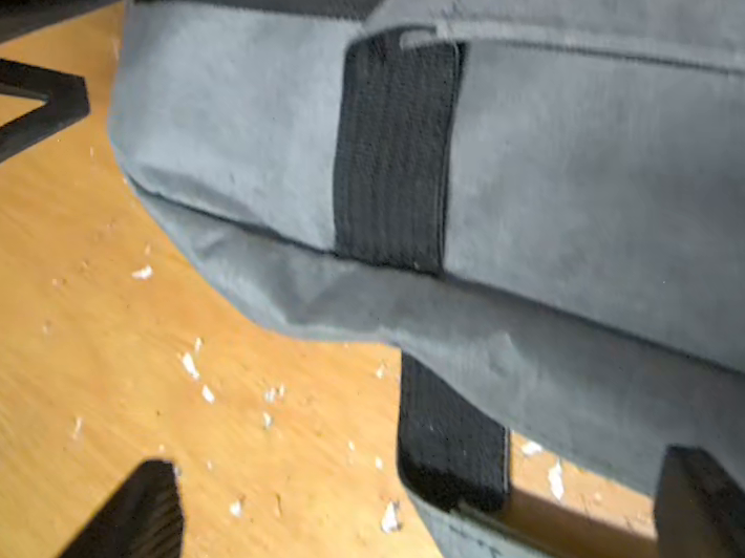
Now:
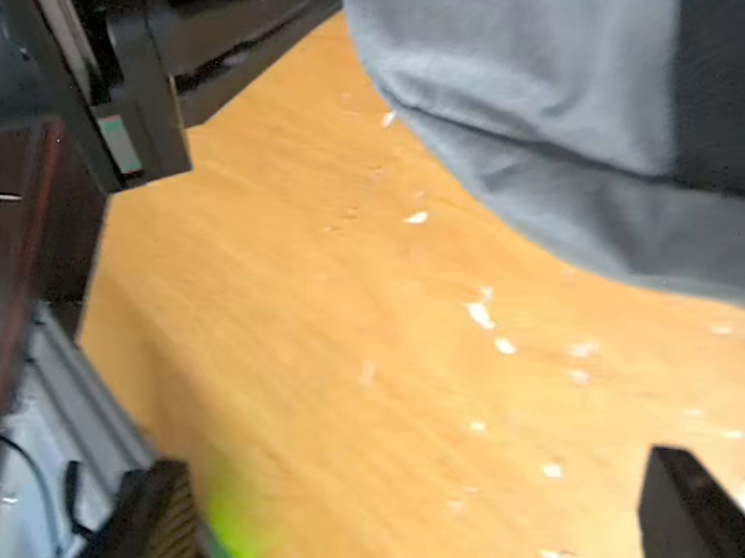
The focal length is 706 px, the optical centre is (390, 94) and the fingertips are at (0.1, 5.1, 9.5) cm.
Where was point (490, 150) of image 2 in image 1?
[205, 227]
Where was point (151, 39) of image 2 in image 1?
out of view
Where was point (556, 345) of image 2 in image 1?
[251, 392]
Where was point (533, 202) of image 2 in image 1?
[231, 269]
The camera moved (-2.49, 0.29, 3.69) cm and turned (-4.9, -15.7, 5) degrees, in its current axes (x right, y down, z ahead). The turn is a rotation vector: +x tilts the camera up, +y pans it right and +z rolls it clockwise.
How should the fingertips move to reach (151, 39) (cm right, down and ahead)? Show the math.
Same point in image 1: out of view, so can't triangulate
Estimated depth ~ 16.7 cm
Right of the camera = (x - centre x) * depth / focal length = (151 - 390) * 16.7 / 706 = -5.7 cm
Down from the camera = (y - centre y) * depth / focal length = (39 - 94) * 16.7 / 706 = -1.3 cm
From the fingertips = (right, down, depth) - fingertips = (-5.7, -1.3, 16.7) - (0.1, 5.1, 9.5) = (-5.8, -6.4, 7.2) cm
Would the fingertips close on that exact spot? no
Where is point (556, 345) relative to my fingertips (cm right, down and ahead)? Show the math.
Same point in image 1: (251, 392)
Lens distortion: small
With the camera's turn undone = (251, 392) rotated by (4.9, 15.7, -5) degrees = (470, 322)
Disparity in x = 470 - 556 = -86 px
Pixels from centre = 470 - 390 = 80 px
Depth = (focal length * move right - pixels from centre * move ahead) / disparity = (706 * (-2.49) - 80 * 3.69) / (-86) = (-1757.94 - 295.2) / (-86) = -2053.14 / (-86) = 23.9 cm
Right of the camera ~ 5.6 cm
Down from the camera ~ 8.0 cm
From the fingertips = (right, down, depth) - fingertips = (5.6, 8.0, 23.9) - (0.1, 5.1, 9.5) = (5.5, 2.9, 14.4) cm
Would the fingertips close on that exact spot? no
